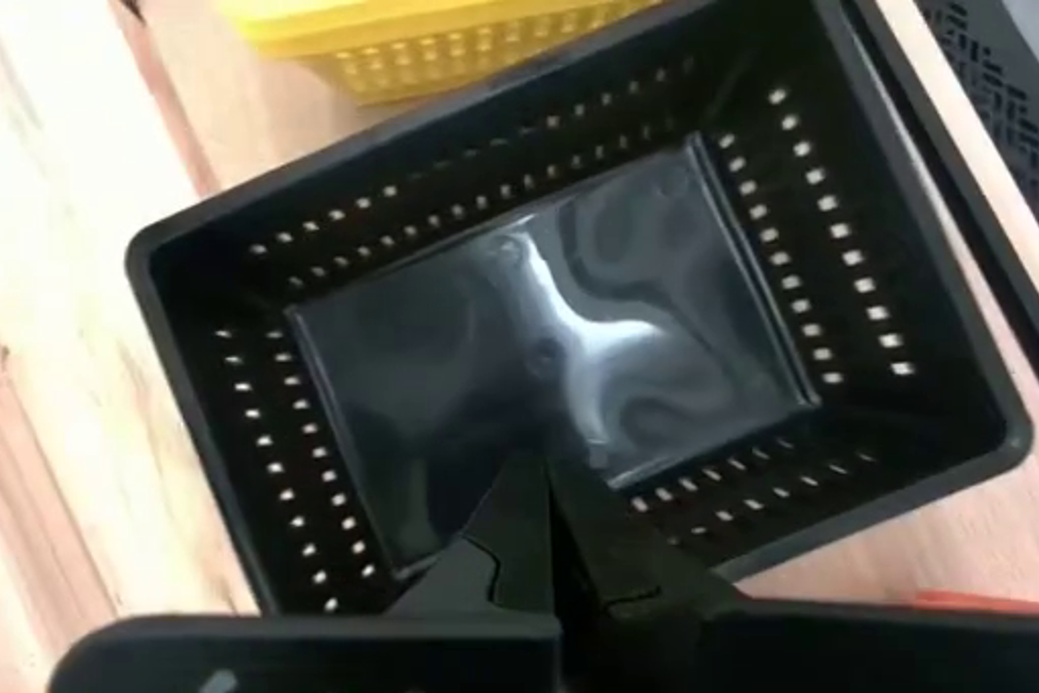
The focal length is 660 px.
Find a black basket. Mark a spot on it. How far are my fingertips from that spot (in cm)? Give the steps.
Where the fingertips would meet: pixel (535, 482), depth: about 10.9 cm
Black basket: pixel (881, 362), depth: about 17.3 cm
Forward = object depth - fingertip depth = 17.3 - 10.9 = 6.4 cm
Right of the fingertips: about 9.8 cm
Down from the fingertips: about -2.0 cm
Straight-line distance = sqrt(forward^2 + right^2 + down^2) = sqrt(6.4^2 + 9.8^2 + (-2.0)^2) = 11.9 cm
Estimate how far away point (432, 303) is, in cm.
21.2
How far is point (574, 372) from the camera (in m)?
0.209
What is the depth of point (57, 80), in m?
0.263
